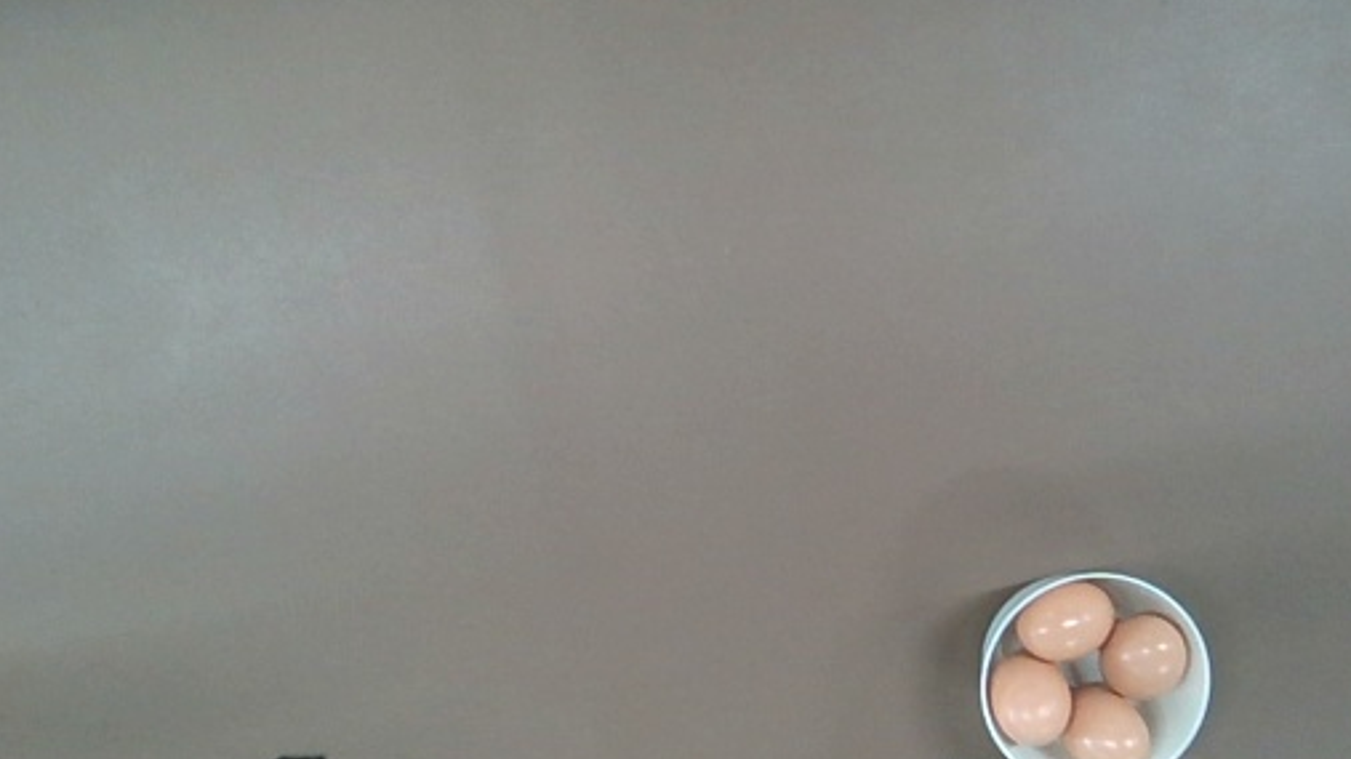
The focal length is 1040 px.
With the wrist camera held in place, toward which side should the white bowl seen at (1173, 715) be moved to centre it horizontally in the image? left
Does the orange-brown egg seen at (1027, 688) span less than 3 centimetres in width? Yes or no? No
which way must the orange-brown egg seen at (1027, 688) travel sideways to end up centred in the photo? left
